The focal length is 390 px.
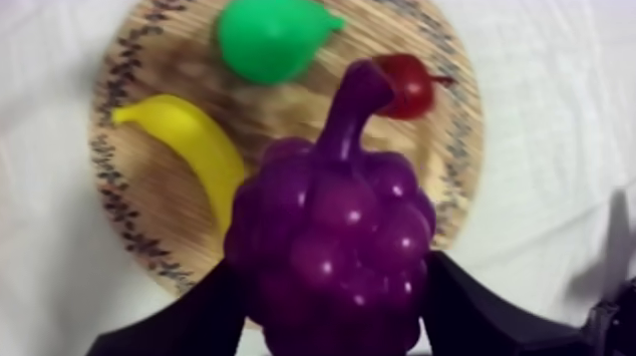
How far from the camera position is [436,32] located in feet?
0.953

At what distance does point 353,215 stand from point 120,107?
0.245 meters

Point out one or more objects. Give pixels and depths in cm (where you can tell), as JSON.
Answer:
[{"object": "grapes", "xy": [333, 260]}, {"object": "board", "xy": [147, 234], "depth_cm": 29.2}, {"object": "banana", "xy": [193, 153], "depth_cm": 25.9}]

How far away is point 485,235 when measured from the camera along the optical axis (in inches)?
13.47

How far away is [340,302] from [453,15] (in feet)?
0.949

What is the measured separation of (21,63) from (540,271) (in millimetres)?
551

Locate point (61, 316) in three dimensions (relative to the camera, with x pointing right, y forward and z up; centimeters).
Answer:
(-25.2, 30.2, -13.4)

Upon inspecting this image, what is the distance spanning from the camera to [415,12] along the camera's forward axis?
0.940 ft

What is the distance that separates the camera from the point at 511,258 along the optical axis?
35.2cm

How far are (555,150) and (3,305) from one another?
0.593 metres

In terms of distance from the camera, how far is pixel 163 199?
292 mm

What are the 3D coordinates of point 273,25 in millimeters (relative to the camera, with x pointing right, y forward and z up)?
(-28, 227, 95)

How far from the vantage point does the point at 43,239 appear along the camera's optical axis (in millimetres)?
287

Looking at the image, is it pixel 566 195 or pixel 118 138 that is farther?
pixel 566 195

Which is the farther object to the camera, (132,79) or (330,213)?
(132,79)

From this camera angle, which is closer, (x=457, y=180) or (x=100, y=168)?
(x=100, y=168)

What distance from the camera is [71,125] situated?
0.902 ft

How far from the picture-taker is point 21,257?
11.26 inches
